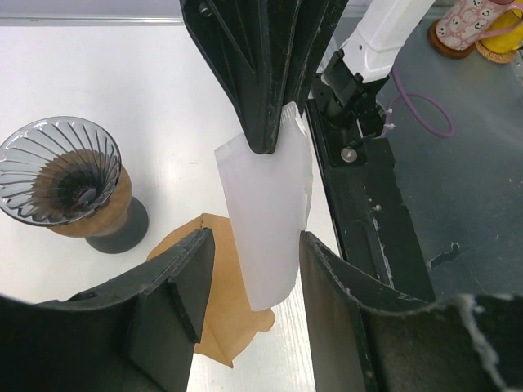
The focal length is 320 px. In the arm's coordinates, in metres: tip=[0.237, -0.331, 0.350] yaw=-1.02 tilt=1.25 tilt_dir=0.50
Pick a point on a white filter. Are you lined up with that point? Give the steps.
White filter: at (267, 188)
Going straight down, the gripper lands at: (247, 252)
Offset right in the image ≈ 0.007 m
Offset up in the image ≈ 0.026 m
Image right, in the arm's axes = (cos(yaw), sin(yaw)) = (cos(-1.02), sin(-1.02)) = (0.523, -0.852)
Image up, in the arm's axes = (-sin(yaw), cos(yaw)) = (0.852, 0.523)
Move = offset right * image right + offset up * image up = 0.007 * (0.523, -0.852) + 0.026 * (0.852, 0.523) = (0.026, 0.008) m
Target = tip + move = (0.237, -0.331) + (0.026, 0.008) = (0.263, -0.323) m
Length of the move = sqrt(0.026^2 + 0.008^2) = 0.027 m
Lined up (within 0.02 m)? 0.027 >= 0.02, so no
